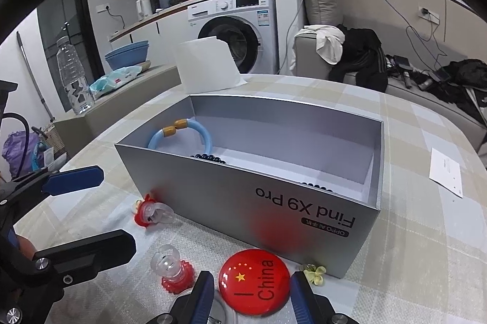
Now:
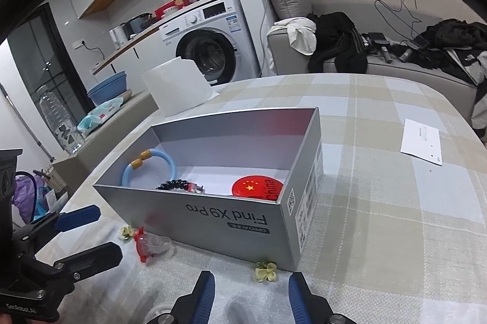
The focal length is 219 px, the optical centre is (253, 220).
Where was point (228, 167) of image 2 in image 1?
[263, 156]
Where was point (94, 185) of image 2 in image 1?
[116, 144]
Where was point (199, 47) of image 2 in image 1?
[222, 35]
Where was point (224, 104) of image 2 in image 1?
[253, 93]
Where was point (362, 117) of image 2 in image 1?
[394, 137]
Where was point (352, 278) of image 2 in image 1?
[393, 288]
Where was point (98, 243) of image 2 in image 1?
[102, 213]
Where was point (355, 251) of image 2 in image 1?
[395, 263]
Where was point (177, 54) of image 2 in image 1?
[202, 36]
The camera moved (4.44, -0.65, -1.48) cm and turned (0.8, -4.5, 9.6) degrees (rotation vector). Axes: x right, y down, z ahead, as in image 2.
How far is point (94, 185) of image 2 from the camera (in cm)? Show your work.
Match in image 1: (116, 144)
Lens distortion: too large to triangulate
Depth ≈ 16.1 cm
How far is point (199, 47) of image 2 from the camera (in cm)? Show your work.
Match in image 1: (222, 35)
Lens distortion: too large to triangulate
Depth ≈ 108.1 cm
